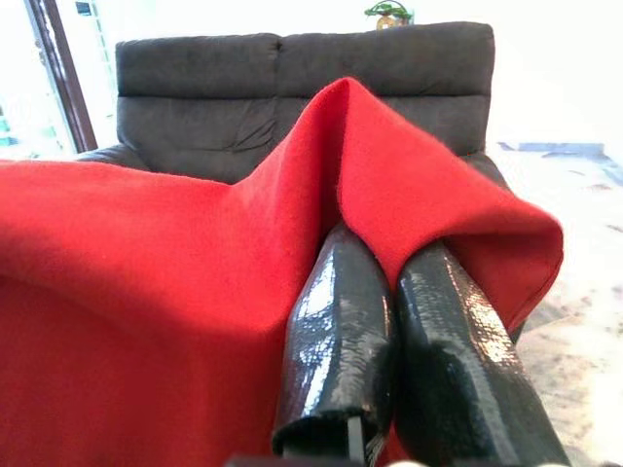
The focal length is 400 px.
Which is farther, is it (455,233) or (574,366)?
(574,366)

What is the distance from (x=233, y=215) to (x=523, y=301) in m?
0.07

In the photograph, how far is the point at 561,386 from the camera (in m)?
1.05

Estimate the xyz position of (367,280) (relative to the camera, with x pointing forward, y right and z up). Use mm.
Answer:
(62, 9, -8)

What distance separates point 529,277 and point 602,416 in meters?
1.21

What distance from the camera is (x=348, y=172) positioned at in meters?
0.08

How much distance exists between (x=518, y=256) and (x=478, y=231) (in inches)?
0.63

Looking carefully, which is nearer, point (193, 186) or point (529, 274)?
point (529, 274)

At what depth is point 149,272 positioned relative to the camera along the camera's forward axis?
7.7cm

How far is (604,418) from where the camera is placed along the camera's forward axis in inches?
38.41

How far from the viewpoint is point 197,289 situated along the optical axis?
78mm

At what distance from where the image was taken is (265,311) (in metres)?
0.07

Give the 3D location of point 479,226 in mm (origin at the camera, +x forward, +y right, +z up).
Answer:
(73, 31, 0)

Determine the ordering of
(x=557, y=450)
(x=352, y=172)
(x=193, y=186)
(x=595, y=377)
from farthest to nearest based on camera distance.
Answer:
(x=595, y=377)
(x=193, y=186)
(x=352, y=172)
(x=557, y=450)

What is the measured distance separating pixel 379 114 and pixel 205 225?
0.163 feet

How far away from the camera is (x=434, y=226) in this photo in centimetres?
6.9

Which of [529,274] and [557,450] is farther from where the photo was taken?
[529,274]

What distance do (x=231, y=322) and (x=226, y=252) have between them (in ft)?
0.07

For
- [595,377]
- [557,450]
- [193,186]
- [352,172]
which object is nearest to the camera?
[557,450]

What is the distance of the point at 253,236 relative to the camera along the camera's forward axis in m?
0.09

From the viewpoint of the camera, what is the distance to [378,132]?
85mm

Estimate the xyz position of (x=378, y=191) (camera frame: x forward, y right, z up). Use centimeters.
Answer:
(7.5, 1.3, 0.7)

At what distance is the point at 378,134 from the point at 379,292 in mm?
38
